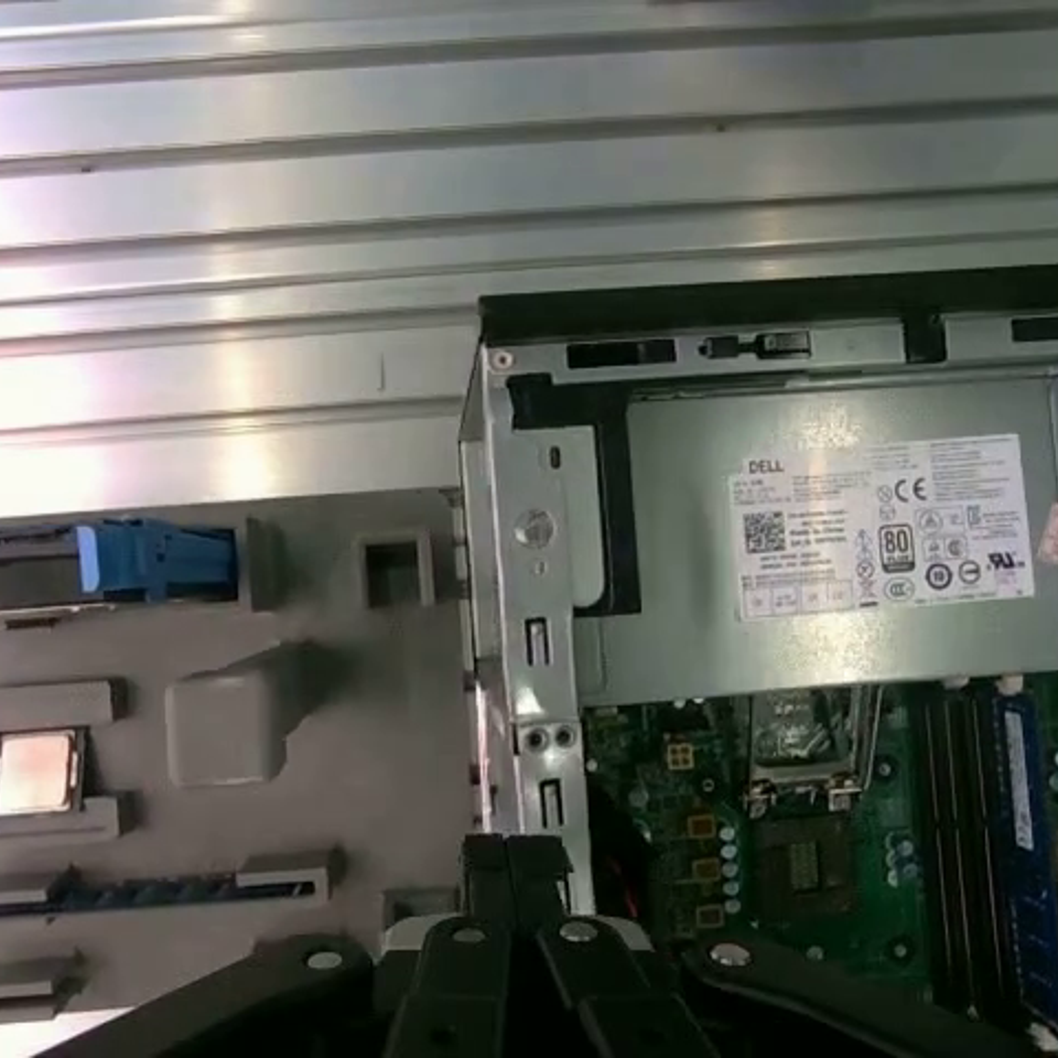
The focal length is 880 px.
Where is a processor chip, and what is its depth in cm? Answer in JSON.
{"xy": [38, 761], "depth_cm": 35.4}
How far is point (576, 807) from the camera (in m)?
0.205
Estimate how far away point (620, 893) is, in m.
0.218
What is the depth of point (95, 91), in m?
0.384
